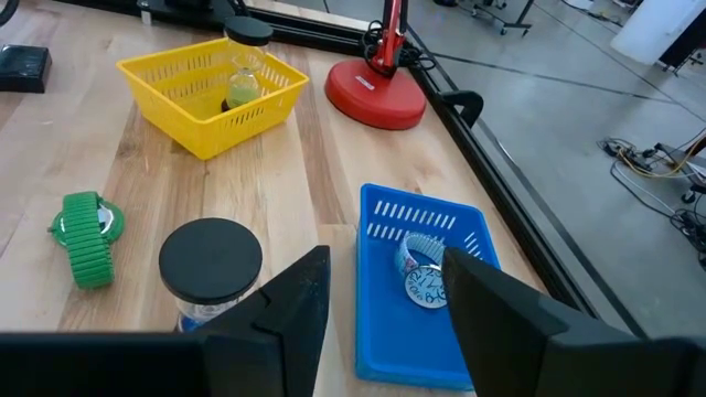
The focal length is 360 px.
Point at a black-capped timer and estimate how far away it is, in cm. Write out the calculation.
Location: (210, 265)
Opposite edges: (165, 285), (261, 250)
Size in pixels = √((261 − 165)² + (285 − 250)²) = 102 px
Physical size ≈ 4.4 cm
Distance = focal length × physical size / size in pixels = 360 × 4.4 / 102 = 15.5 cm
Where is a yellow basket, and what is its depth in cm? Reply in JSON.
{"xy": [166, 116], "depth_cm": 32.8}
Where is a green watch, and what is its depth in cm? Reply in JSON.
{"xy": [89, 238], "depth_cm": 22.3}
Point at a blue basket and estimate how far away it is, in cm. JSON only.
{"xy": [425, 320], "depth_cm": 29.0}
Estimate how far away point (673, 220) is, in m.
2.394
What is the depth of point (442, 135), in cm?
51.2
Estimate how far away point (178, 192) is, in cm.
31.2
